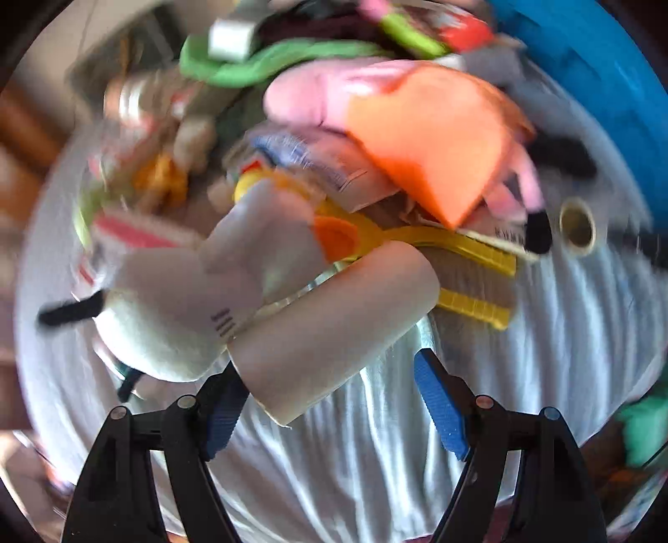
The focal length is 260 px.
**Question:** At what distance from the camera does the spot at (x=377, y=279) appear?
**Answer:** approximately 10.5 cm

**Question:** Is distance camera to the spot at (x=431, y=102) smaller than 16 cm? Reply YES or NO.
**Answer:** YES

**Question:** Calculate the distance from the spot at (x=431, y=102) to the spot at (x=269, y=377).
**Answer:** approximately 15.4 cm

**Question:** how much further back is the spot at (x=525, y=236) compared to the spot at (x=352, y=240)
**Answer:** approximately 3.1 cm

**Question:** Along the viewing direction, how far away is the spot at (x=514, y=407)?
**Answer:** approximately 12.9 cm

**Question:** What's the camera's distance to the spot at (x=444, y=431)?
**Answer:** approximately 7.0 cm

